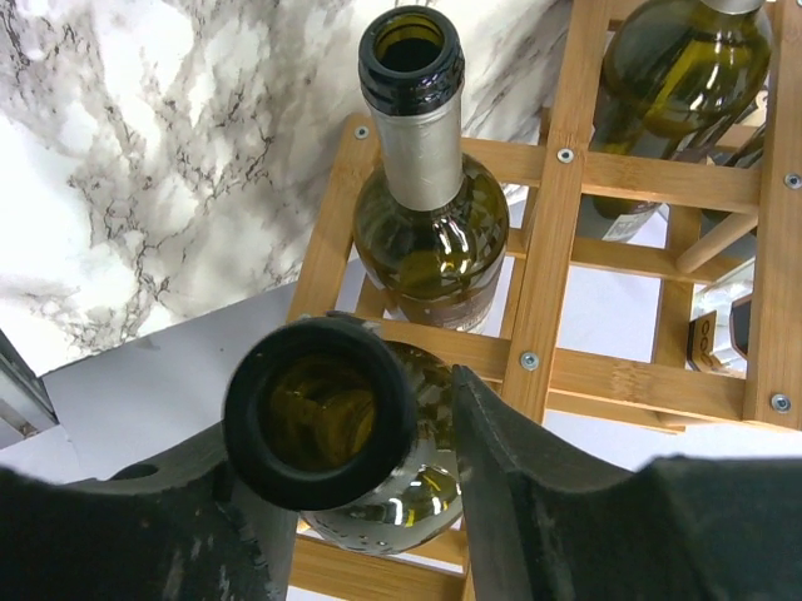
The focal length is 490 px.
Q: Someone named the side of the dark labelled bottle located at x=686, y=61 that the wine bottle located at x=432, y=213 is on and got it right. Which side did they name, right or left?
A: left
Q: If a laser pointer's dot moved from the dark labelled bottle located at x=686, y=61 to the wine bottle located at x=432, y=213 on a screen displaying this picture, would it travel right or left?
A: left
